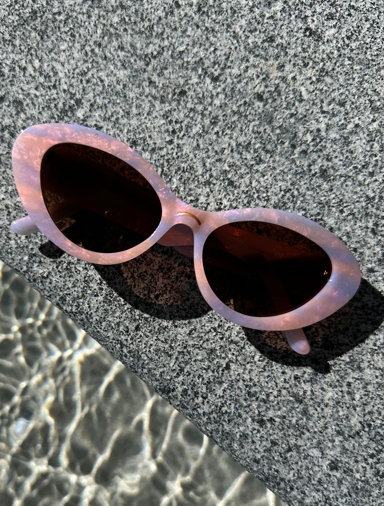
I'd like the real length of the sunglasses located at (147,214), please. 13.9 centimetres.
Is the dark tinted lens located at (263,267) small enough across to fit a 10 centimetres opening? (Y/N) Y.
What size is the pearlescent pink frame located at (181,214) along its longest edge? 13.8 centimetres.
